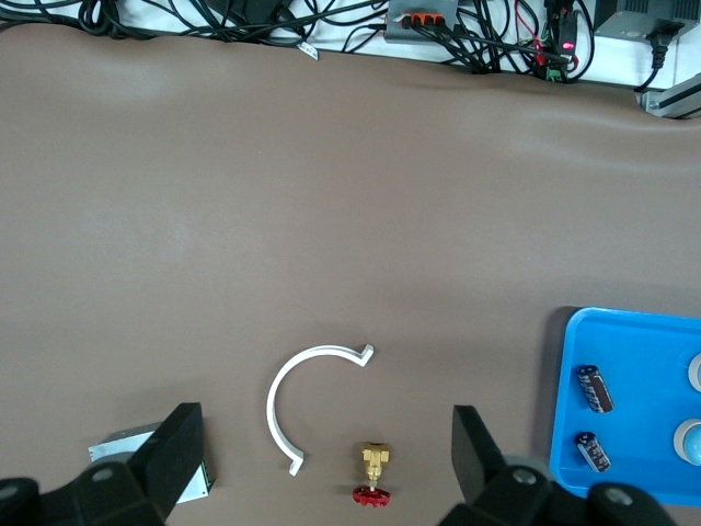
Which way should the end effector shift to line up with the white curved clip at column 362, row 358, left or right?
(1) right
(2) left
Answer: 1
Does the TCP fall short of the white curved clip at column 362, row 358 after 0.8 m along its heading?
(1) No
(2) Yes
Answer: 1
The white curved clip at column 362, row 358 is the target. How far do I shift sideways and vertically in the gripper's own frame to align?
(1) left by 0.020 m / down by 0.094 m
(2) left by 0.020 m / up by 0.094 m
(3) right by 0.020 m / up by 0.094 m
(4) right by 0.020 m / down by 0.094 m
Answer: 4
